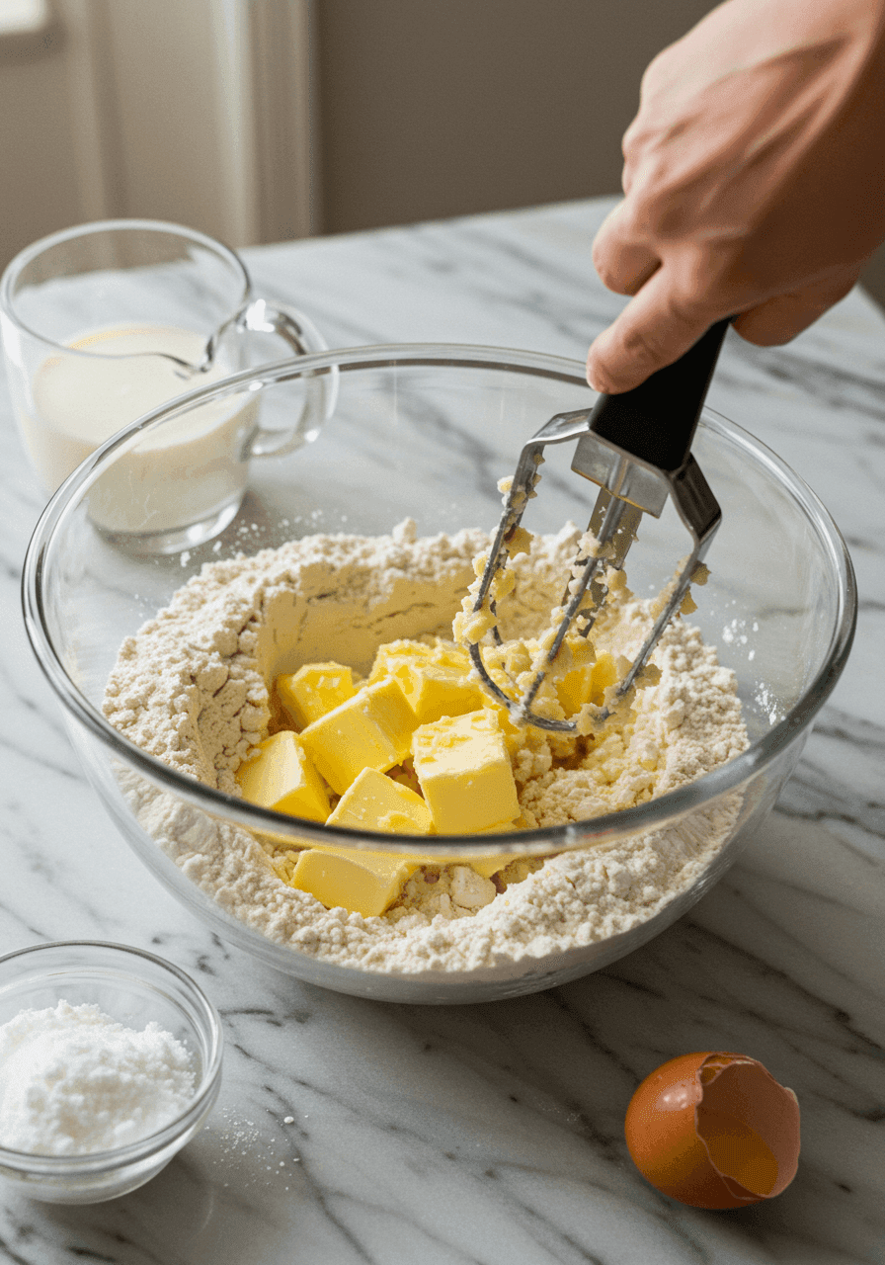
> How wide is the brown egg where the fingers would close on it (centimeters)?
4.2 cm
> Quick question, how long is the yellow butter cube at (352,878) (centimeters)?
3.2 cm
> What depth does the camera see the yellow butter cube at (352,878) at (centimeters)?
50.2 cm
> what is distance of the brown egg to the camera
(Unit: centimeters)
46.7 cm
